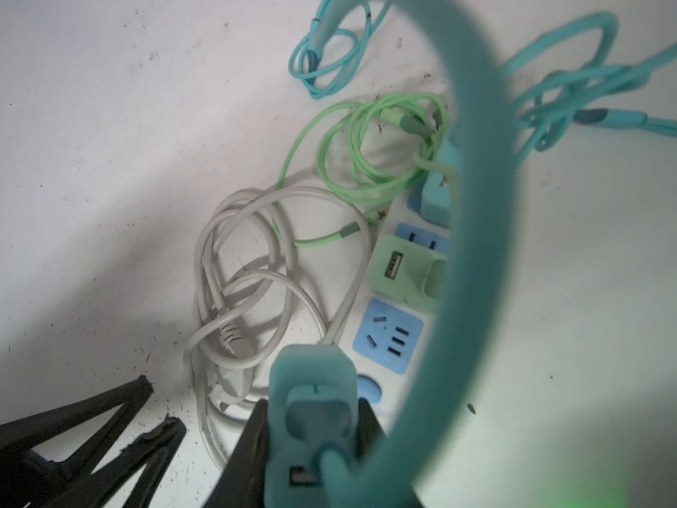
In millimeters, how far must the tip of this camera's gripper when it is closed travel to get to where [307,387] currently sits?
22

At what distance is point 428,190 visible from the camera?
0.451 ft

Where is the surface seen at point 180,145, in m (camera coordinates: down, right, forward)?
(-0.096, -0.149, 0.254)

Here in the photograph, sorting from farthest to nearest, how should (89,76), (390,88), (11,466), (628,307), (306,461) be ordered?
(89,76) > (390,88) > (628,307) > (11,466) > (306,461)

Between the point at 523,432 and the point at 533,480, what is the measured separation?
2.5cm

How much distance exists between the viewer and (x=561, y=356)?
187mm

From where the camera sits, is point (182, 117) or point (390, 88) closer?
point (390, 88)

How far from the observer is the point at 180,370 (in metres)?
0.24

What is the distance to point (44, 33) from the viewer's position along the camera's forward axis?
0.998ft

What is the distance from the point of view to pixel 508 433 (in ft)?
0.62

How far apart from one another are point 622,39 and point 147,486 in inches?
14.67

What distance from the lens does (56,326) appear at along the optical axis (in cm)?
26.7

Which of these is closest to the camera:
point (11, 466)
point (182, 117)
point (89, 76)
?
point (11, 466)

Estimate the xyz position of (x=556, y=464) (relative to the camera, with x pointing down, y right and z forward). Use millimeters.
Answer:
(116, 127, 183)

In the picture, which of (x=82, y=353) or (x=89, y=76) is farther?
(x=89, y=76)

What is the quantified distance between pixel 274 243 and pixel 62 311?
244mm

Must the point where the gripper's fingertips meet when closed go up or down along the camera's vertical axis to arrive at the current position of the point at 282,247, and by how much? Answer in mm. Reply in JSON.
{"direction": "up", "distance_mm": 54}

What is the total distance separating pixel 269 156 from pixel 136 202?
14.2cm

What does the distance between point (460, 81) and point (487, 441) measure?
22.0 cm

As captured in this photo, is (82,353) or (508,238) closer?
(508,238)

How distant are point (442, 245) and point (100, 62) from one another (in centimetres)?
38.6

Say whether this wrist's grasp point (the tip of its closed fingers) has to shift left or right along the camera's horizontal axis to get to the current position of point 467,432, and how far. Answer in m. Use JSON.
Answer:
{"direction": "right", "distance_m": 0.091}

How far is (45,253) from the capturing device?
0.28 m

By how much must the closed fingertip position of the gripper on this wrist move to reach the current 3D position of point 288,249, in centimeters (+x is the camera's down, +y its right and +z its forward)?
(-5.2, -3.0, 12.7)

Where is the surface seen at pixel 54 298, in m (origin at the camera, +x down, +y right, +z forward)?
(0.043, -0.297, 0.271)

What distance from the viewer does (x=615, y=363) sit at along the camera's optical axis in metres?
0.18

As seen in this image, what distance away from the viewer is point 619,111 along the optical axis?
17.8cm
